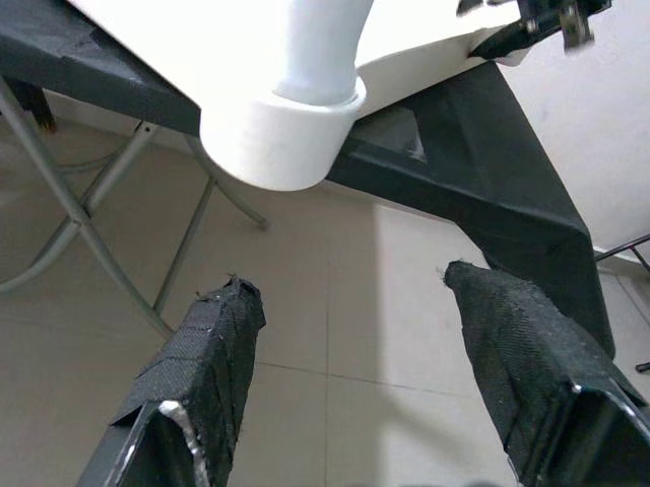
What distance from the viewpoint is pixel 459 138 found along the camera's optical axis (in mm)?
274

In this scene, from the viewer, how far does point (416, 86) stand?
280 millimetres

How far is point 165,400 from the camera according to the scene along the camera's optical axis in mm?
61

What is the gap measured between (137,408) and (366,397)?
89.7cm

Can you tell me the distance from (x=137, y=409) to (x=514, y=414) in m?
0.06

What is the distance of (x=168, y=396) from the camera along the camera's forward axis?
0.06 meters

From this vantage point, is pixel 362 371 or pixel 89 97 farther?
pixel 362 371

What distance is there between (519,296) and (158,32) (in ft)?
0.66

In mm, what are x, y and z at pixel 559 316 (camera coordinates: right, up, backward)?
(40, -13, -73)

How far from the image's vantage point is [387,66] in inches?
8.79

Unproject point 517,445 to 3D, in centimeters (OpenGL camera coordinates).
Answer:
(3.2, -3.5, -7.2)

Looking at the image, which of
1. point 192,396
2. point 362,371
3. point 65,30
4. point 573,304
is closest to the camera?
point 192,396

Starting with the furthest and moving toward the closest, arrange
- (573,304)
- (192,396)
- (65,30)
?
(573,304)
(65,30)
(192,396)

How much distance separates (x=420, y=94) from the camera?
0.30 meters

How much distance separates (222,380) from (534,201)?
23.1cm

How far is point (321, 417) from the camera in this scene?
0.84 meters

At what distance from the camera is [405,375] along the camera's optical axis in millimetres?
960

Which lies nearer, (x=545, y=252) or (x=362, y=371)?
(x=545, y=252)

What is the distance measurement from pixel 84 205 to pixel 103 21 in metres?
0.53

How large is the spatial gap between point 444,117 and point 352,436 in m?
0.73

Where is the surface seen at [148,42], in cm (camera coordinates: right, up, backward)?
(-8.9, 9.8, -19.8)

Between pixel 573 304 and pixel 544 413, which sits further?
pixel 573 304

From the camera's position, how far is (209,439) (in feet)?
0.22
